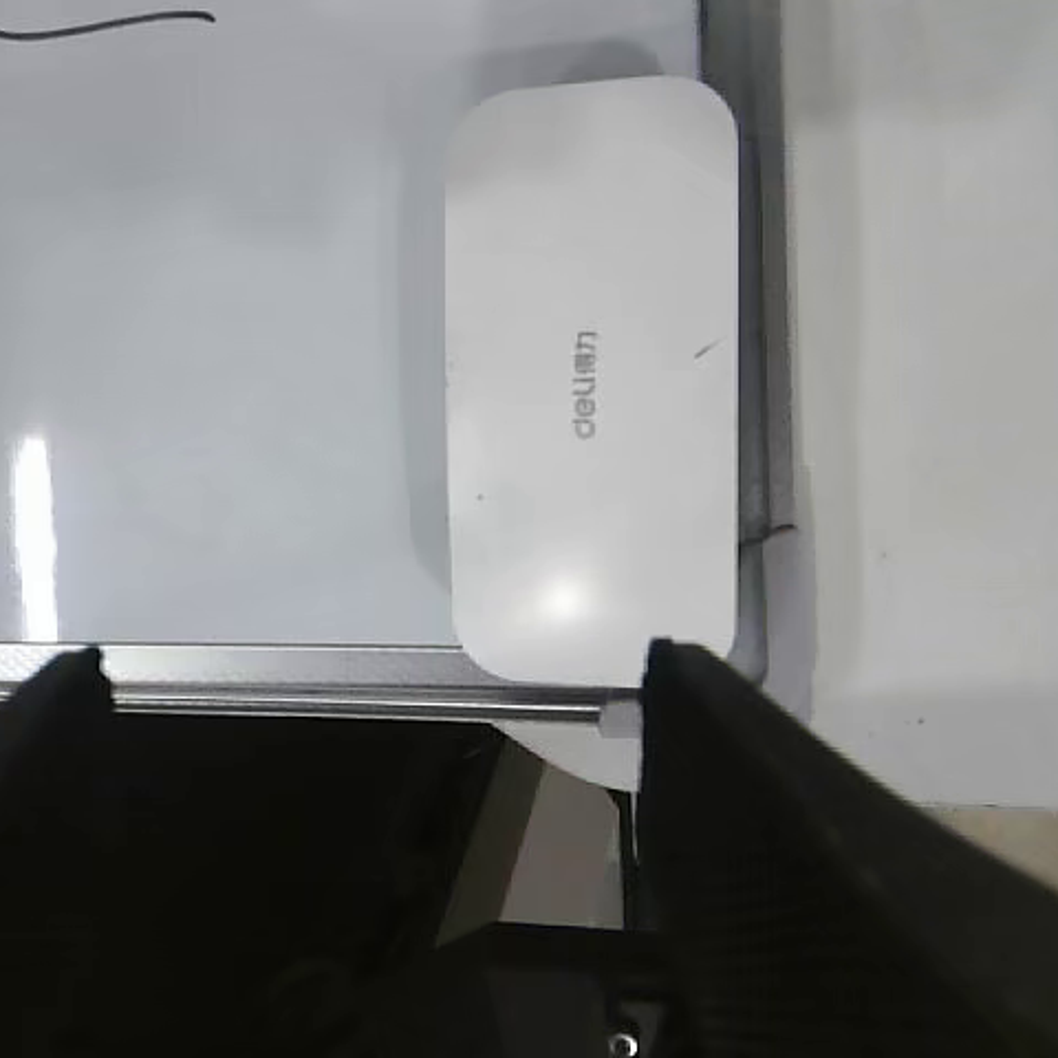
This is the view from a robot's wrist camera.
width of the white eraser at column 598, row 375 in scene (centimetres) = 6.0
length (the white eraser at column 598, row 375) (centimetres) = 13.1
